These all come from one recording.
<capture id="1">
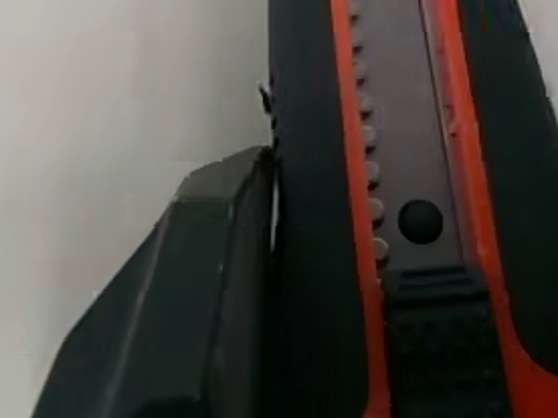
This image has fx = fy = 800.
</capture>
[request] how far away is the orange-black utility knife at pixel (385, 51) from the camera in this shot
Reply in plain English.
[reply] The depth at the orange-black utility knife at pixel (385, 51) is 9.6 cm.
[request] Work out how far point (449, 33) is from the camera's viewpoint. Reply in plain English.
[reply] The distance from the camera to point (449, 33) comes out to 9.3 cm.
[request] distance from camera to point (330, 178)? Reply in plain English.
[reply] The estimated depth of point (330, 178) from the camera is 8.8 cm.
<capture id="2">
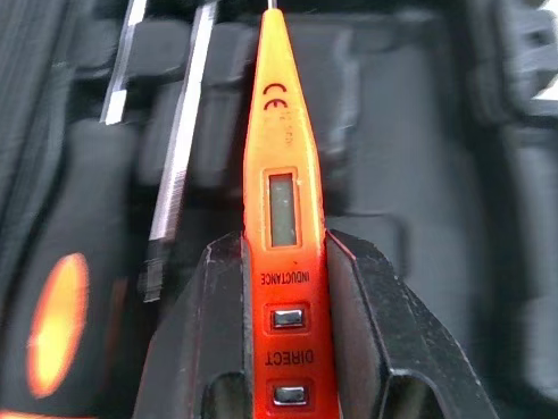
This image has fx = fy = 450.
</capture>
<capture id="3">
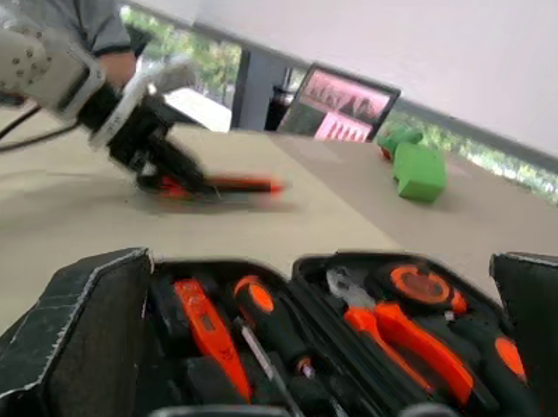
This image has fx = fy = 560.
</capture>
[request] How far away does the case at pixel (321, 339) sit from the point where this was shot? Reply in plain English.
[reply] From where the picture was taken, the case at pixel (321, 339) is about 31.7 cm away.
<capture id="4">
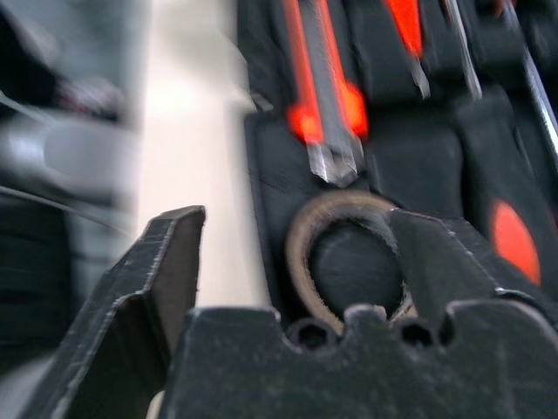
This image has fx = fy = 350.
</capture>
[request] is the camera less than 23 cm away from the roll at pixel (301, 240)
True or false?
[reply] True.
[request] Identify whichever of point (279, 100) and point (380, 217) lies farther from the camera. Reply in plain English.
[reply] Seen from the camera, of point (279, 100) and point (380, 217) the further one is point (279, 100).
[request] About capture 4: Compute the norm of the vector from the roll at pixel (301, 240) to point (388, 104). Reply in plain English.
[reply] Point (388, 104) lies at a distance from the roll at pixel (301, 240) of about 7.5 cm.
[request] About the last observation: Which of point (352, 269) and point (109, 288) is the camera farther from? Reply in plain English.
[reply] Between point (352, 269) and point (109, 288), the more distant from the lens is point (352, 269).
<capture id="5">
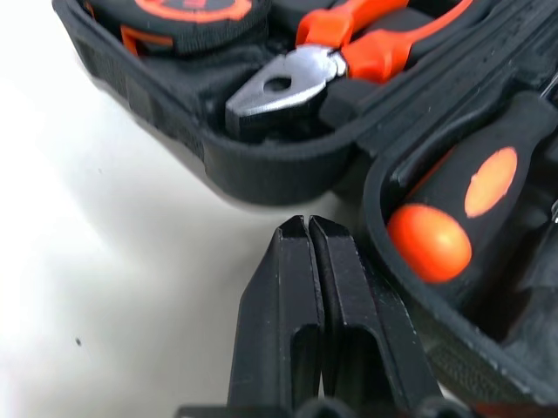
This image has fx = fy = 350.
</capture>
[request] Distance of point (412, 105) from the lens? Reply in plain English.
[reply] Measured from the camera, point (412, 105) is 10.1 cm away.
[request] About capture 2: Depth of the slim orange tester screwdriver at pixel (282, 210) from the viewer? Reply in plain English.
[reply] The slim orange tester screwdriver at pixel (282, 210) is at a depth of 9.0 cm.
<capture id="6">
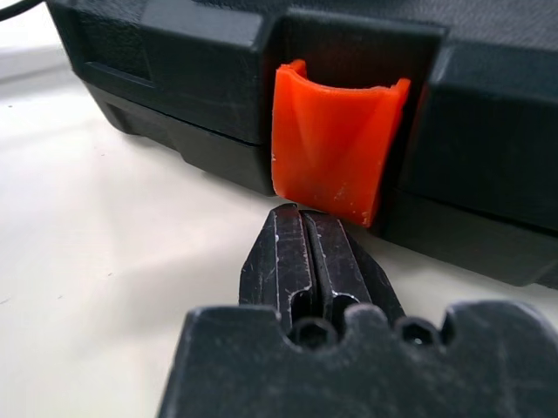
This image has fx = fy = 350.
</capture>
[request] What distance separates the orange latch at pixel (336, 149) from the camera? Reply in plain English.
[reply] In camera coordinates, the orange latch at pixel (336, 149) has a depth of 7.6 cm.
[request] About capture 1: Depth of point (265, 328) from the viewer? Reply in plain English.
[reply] From where the picture was taken, point (265, 328) is about 8.3 cm away.
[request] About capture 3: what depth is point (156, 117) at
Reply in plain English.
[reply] The camera sees point (156, 117) at a depth of 47.5 cm.
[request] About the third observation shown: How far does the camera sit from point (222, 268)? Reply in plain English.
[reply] The camera is separated from point (222, 268) by 36.9 cm.
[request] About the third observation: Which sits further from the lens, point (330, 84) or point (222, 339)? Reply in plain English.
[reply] Between point (330, 84) and point (222, 339), the one that lies farther from the camera is point (330, 84).
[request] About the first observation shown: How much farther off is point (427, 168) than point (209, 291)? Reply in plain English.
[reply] Relative to point (209, 291), point (427, 168) is further back by 2.3 cm.
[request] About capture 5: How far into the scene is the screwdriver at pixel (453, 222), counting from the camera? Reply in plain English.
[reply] The camera is separated from the screwdriver at pixel (453, 222) by 7.9 cm.
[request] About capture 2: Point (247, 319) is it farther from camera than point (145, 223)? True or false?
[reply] False.
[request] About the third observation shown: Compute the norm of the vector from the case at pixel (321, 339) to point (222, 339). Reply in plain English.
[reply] The distance of the case at pixel (321, 339) from point (222, 339) is about 5.9 cm.
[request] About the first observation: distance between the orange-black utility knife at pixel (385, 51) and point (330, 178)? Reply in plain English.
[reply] The Euclidean distance from the orange-black utility knife at pixel (385, 51) to point (330, 178) measures 2.0 cm.
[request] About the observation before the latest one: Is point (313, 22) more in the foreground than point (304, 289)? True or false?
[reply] False.
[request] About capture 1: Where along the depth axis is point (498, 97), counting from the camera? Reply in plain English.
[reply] The depth at point (498, 97) is 8.9 cm.
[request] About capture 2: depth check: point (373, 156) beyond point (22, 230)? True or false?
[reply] True.
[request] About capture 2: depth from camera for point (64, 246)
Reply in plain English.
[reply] Measured from the camera, point (64, 246) is 9.9 cm away.
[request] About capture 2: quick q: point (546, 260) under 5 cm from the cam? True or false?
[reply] False.
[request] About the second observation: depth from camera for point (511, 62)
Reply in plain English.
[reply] Point (511, 62) lies at roughly 11.4 cm from the camera.
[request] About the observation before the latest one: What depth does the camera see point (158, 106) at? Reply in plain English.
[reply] From the lens, point (158, 106) is about 10.2 cm away.
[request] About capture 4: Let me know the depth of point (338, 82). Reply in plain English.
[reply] The distance from the camera to point (338, 82) comes out to 15.0 cm.
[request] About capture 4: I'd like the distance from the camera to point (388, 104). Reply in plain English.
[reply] The distance from the camera to point (388, 104) comes out to 15.4 cm.
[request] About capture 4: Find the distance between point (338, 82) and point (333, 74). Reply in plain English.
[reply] The distance of point (338, 82) from point (333, 74) is about 0.4 cm.
